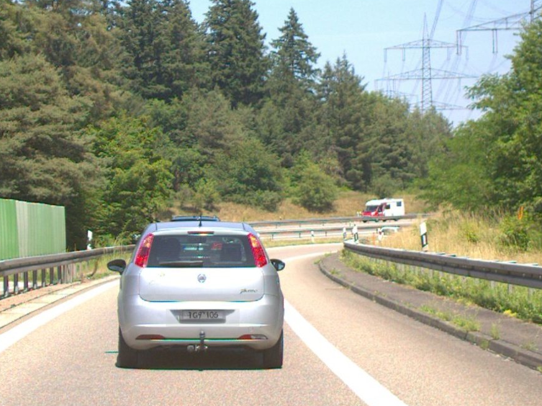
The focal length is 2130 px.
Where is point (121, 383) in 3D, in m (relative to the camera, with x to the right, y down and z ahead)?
(-1.36, 1.63, 19.19)

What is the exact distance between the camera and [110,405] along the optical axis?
1697cm

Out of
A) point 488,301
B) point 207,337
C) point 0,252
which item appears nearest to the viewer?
point 207,337

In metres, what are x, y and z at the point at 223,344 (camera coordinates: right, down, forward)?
(-0.45, 1.31, 19.86)

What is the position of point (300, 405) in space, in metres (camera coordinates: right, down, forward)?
(0.24, 1.62, 17.15)

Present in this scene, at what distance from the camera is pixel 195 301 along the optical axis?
19932mm

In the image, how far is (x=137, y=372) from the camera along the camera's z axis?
806 inches

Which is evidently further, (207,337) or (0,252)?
(0,252)

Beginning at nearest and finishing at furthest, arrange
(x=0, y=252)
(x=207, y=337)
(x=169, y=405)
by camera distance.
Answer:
(x=169, y=405) → (x=207, y=337) → (x=0, y=252)

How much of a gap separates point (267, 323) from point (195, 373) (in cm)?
103

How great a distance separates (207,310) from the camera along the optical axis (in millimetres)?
19850

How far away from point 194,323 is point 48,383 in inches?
60.1

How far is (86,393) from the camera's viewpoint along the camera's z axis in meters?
18.1

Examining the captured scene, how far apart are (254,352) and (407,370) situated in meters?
1.71

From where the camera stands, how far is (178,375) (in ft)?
65.8

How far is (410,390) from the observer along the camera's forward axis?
62.1 feet

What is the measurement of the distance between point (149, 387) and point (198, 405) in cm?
199

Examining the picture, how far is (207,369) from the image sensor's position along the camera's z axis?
21.1 metres

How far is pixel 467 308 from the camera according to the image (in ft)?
108

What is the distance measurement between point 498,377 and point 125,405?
4871mm

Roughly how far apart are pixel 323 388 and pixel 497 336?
24.2ft

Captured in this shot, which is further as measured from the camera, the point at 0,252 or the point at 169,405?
the point at 0,252
